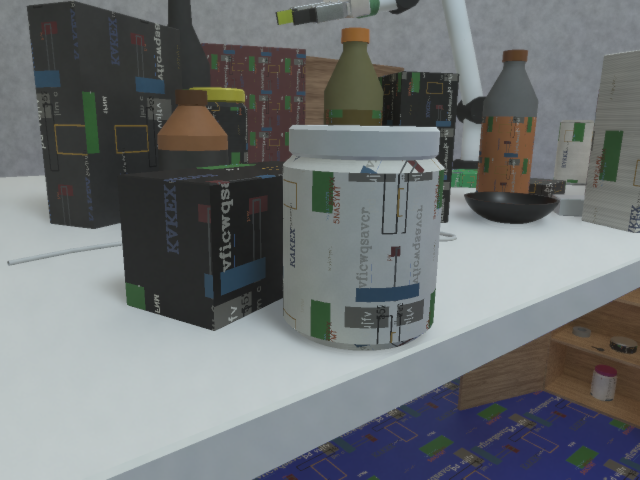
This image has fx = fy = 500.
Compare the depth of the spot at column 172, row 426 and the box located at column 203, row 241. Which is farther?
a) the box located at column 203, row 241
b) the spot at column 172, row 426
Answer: a
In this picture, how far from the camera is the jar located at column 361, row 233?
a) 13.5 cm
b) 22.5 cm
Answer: b
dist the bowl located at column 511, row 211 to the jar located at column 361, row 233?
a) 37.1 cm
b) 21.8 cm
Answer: a
